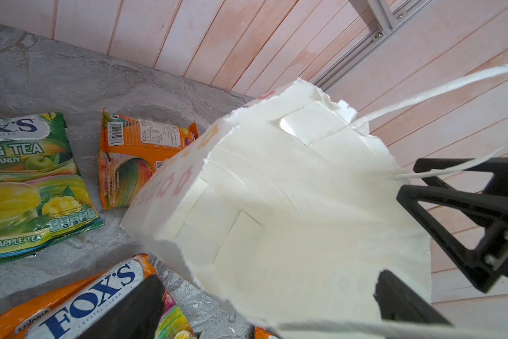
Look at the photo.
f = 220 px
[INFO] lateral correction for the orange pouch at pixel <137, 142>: left
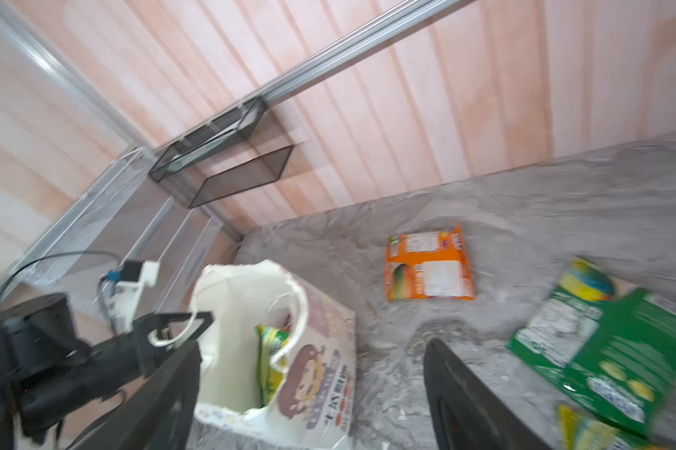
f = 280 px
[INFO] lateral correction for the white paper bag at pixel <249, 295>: left
